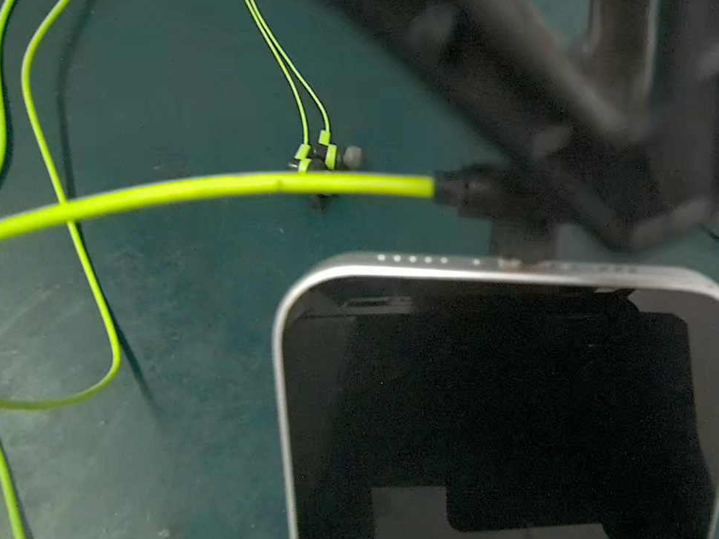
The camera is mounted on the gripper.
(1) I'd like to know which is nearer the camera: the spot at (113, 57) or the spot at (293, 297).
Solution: spot at (293, 297)
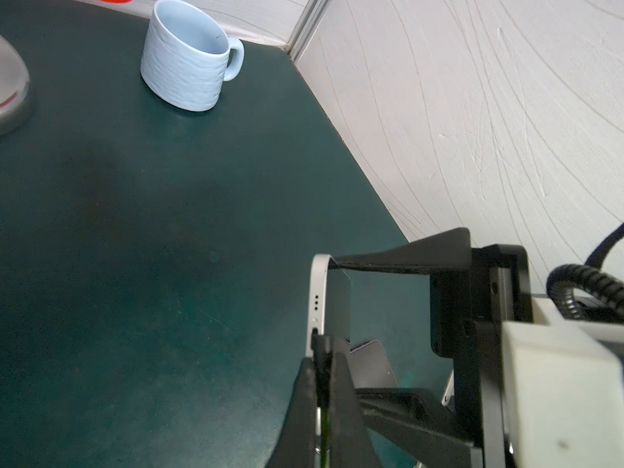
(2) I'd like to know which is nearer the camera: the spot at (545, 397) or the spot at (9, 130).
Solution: spot at (545, 397)
